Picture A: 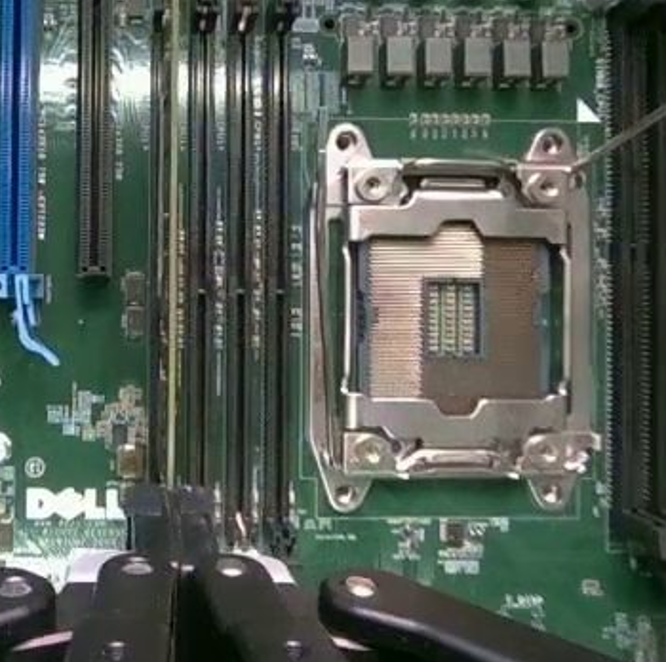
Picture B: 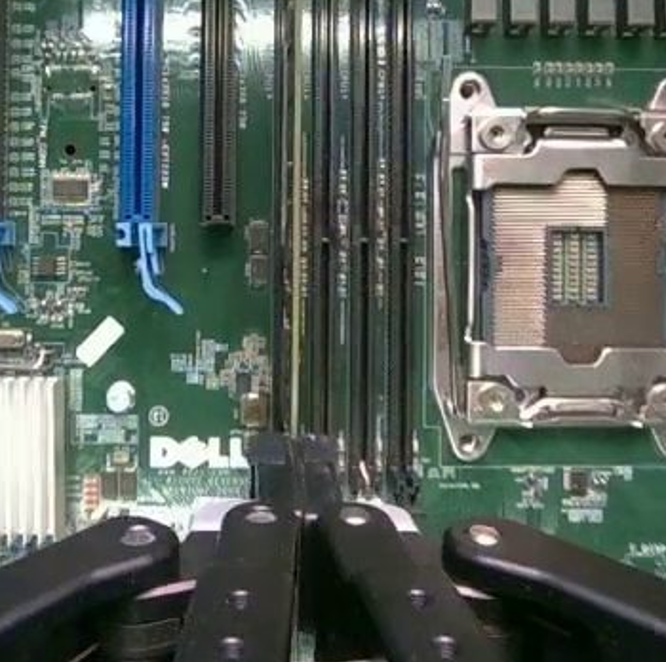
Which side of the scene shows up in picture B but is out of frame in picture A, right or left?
Left
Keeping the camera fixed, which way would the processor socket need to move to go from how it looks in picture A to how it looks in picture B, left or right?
Right
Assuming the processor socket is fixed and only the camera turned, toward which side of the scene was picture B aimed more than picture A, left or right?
Left
